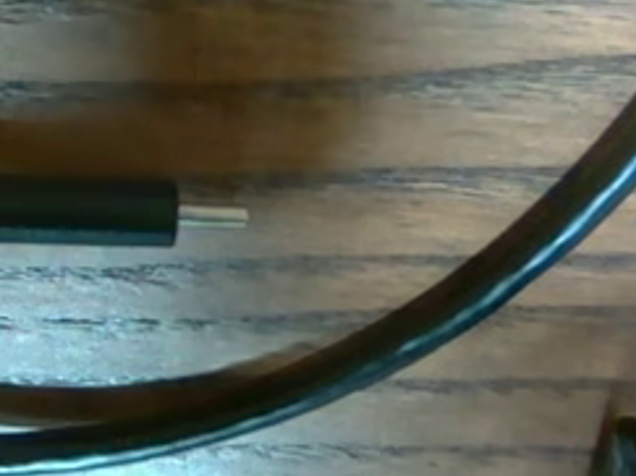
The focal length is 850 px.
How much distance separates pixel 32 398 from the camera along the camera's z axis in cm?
9.3

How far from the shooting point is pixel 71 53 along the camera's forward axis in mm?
77

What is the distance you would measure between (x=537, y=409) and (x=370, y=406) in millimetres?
19

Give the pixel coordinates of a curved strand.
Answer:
(142,443)

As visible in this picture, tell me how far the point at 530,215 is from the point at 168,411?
0.144ft

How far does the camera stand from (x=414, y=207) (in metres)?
0.089

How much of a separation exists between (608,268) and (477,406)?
0.021m

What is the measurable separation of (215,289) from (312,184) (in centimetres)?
1.5

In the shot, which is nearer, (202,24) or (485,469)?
(202,24)

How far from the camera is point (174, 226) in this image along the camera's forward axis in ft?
0.259

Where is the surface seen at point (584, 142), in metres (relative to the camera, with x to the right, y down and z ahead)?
(0.026, -0.010, 0.089)

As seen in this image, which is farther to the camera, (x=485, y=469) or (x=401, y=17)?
(x=485, y=469)

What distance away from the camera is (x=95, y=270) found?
8.7 cm

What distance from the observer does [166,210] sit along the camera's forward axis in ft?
0.259

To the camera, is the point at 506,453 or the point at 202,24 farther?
the point at 506,453

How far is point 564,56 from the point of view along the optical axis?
85 millimetres

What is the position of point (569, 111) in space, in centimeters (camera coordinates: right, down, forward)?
(2.4, -1.3, 8.7)

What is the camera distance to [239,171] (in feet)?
0.278
